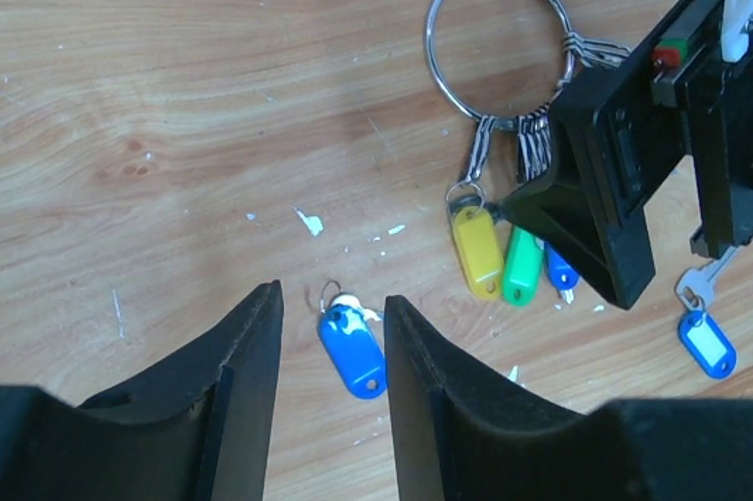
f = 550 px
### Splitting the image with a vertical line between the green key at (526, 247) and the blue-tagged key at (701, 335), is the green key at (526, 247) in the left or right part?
Left.

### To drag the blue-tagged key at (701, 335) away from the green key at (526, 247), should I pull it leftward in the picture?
No.

